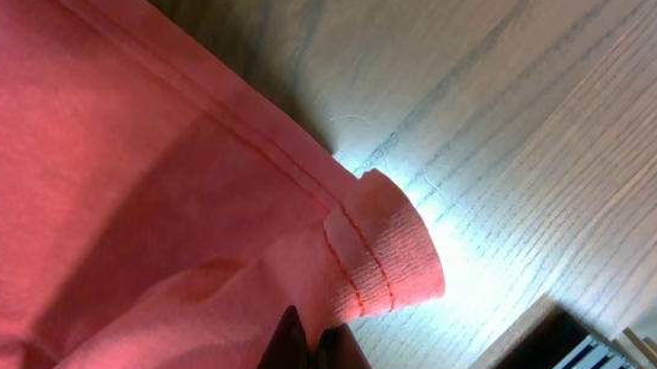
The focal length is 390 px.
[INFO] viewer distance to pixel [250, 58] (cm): 14.6
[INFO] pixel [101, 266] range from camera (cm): 16.4
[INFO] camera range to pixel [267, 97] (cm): 15.3
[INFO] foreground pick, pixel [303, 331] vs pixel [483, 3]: pixel [303, 331]
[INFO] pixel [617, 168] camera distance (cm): 20.9
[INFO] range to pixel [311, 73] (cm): 15.4
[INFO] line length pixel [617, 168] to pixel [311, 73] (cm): 17.1
